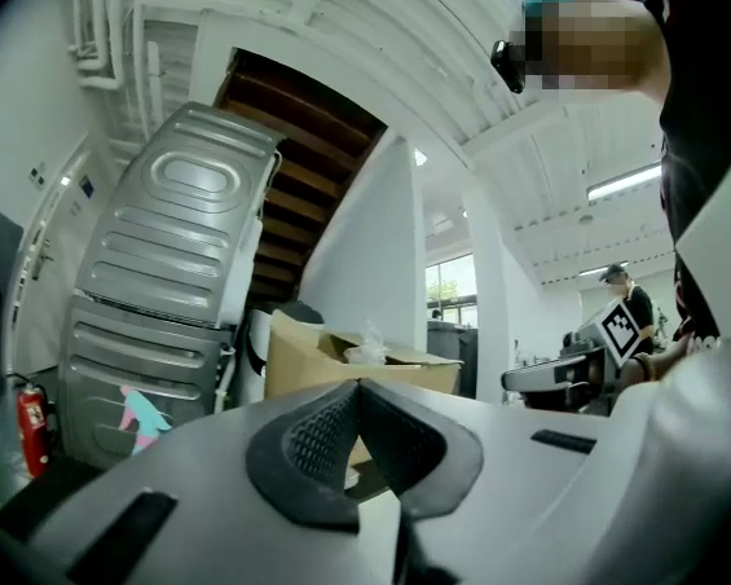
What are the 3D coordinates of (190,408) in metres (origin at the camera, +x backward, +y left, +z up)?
(-0.382, 0.482, -0.332)

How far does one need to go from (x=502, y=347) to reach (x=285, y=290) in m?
2.45

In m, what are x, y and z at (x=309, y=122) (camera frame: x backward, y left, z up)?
(-1.210, 0.423, 1.357)

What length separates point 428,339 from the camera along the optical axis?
1.27 meters

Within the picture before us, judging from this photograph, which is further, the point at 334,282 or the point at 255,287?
the point at 255,287

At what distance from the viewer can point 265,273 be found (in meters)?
2.11

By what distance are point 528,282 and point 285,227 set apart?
16.934ft

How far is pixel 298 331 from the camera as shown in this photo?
82.4 centimetres

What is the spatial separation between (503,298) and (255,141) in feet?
6.08

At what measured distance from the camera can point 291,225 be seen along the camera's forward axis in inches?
74.31

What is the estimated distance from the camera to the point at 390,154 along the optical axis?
4.934 ft

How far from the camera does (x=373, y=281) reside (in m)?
1.31

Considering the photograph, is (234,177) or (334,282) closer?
(234,177)

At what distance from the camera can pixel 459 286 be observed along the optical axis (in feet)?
12.39

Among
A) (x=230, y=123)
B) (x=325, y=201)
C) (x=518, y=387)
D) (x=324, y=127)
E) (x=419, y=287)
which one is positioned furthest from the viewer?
(x=325, y=201)

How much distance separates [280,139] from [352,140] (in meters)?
0.98

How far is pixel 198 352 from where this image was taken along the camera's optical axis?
430 millimetres
